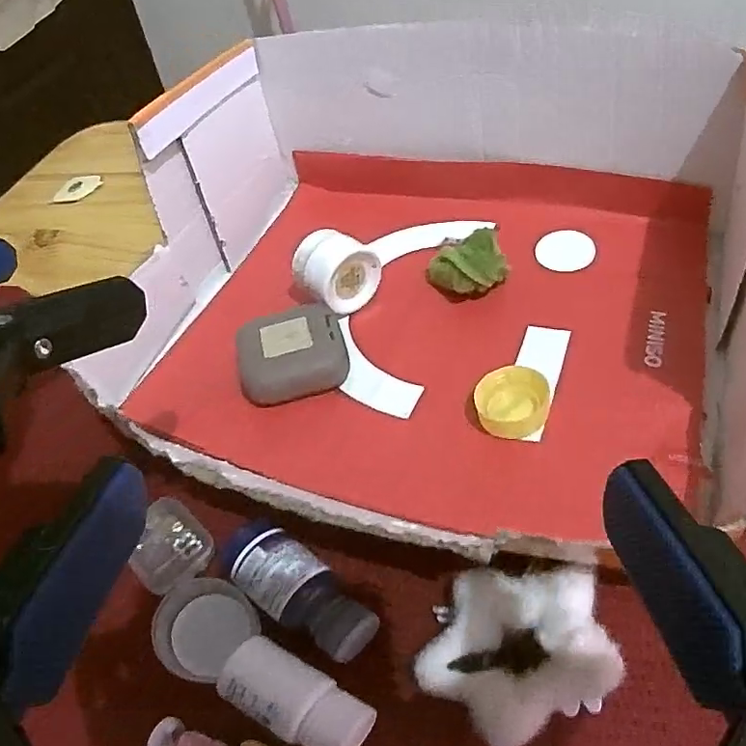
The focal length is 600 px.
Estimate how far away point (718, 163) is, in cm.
26.2
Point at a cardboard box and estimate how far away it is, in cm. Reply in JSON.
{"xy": [646, 137], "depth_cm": 27.4}
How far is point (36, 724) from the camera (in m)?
0.164
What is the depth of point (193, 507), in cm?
23.4
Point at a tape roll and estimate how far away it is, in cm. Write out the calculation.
Position in the image: (335, 268)
Edge pixels: (300, 243), (373, 295)
Size in the image = sqrt((373 - 300)^2 + (295 - 243)^2) = 90 px
True size: about 4.5 cm
Distance = focal length * true size / size in the image = 600 * 4.5 / 90 = 30.0 cm
